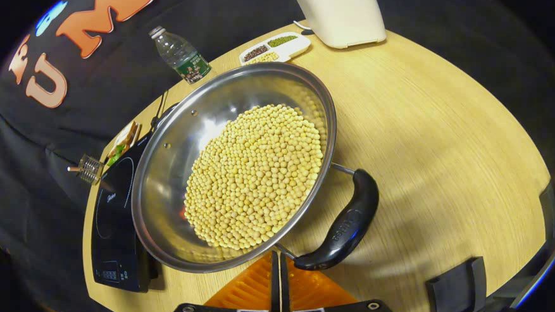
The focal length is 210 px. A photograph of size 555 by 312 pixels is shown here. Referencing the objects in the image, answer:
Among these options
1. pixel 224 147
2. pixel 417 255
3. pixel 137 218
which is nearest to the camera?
pixel 417 255

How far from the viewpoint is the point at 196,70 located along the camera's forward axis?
311 millimetres

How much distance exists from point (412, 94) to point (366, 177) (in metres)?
0.158

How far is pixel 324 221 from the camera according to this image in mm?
175

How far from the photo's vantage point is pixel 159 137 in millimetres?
263

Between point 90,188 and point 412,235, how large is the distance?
85.9 cm

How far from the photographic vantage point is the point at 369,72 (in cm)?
24.6

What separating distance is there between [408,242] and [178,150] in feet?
0.990

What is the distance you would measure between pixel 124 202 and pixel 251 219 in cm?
24.1

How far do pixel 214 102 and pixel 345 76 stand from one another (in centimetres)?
18.4

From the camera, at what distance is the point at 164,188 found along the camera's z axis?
0.809ft

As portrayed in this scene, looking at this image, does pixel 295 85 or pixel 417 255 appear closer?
pixel 417 255

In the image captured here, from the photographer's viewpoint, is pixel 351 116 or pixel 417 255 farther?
pixel 351 116

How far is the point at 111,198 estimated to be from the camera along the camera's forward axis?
302 mm

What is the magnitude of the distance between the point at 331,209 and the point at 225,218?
0.109 m

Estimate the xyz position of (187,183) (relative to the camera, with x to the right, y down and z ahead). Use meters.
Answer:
(-0.120, 0.038, 0.259)

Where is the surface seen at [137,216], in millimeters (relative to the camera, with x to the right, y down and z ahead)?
(-161, 74, 191)

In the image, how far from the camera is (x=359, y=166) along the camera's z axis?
189mm

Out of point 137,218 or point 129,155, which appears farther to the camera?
point 129,155

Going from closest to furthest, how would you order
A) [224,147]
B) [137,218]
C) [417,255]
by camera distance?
[417,255] < [137,218] < [224,147]

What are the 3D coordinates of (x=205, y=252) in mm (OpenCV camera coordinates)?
(-70, 104, 173)

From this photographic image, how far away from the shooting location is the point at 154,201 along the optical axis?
22.4 centimetres

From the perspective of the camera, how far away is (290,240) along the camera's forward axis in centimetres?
17.7
